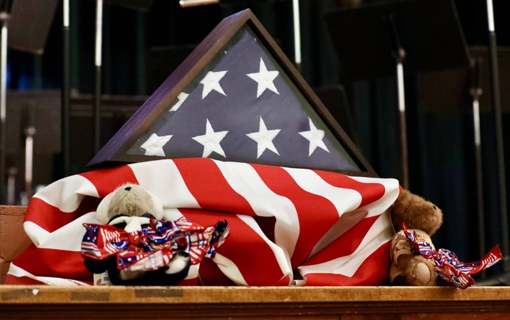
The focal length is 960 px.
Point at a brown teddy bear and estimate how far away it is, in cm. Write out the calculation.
Location: (402, 247)
Endpoints: (411, 285), (414, 194)
Size in pixels = √((414 - 411)² + (285 - 194)²) = 91 px
Actual size ≈ 20.4 cm
Distance from the camera = focal length × actual size / size in pixels = 960 × 20.4 / 91 = 215.2 cm
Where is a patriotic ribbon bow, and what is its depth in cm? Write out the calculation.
Location: (152, 243)
Endpoints: (81, 247), (227, 236)
Size in pixels = √((227 - 81)² + (247 - 236)²) = 146 px
Actual size ≈ 27.8 cm
Distance from the camera = focal length × actual size / size in pixels = 960 × 27.8 / 146 = 182.8 cm
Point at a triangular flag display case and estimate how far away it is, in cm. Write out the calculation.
Location: (236, 109)
Endpoints: (140, 107), (330, 113)
Size in pixels = √((330 - 140)² + (113 - 107)²) = 190 px
Actual size ≈ 44.5 cm
Distance from the camera = focal length × actual size / size in pixels = 960 × 44.5 / 190 = 224.8 cm
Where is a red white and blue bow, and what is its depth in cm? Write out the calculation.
Location: (451, 260)
Endpoints: (404, 233), (481, 270)
Size in pixels = √((481 - 404)² + (270 - 233)²) = 85 px
Actual size ≈ 18.5 cm
Distance from the camera = focal length × actual size / size in pixels = 960 × 18.5 / 85 = 208.9 cm
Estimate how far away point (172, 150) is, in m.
2.137
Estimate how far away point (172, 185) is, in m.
2.028
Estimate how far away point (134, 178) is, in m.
2.025
